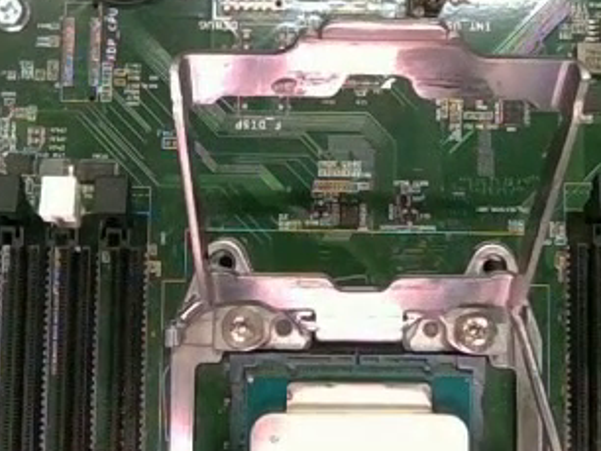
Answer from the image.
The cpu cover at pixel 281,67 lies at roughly 0.112 metres from the camera.
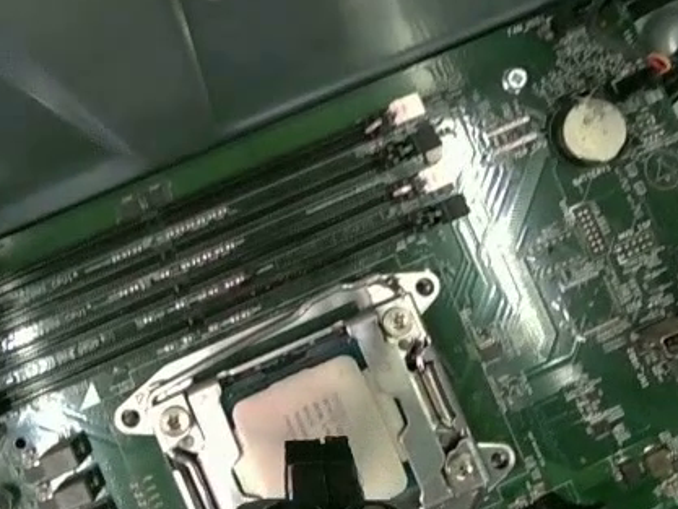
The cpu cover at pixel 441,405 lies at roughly 0.192 metres from the camera.
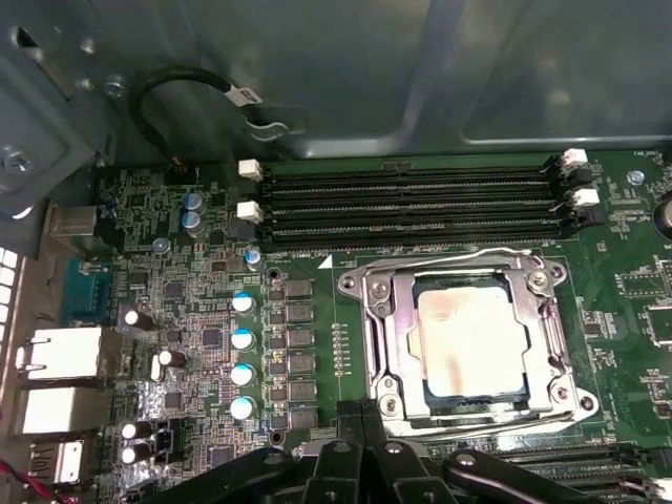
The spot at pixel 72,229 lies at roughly 0.159 metres from the camera.
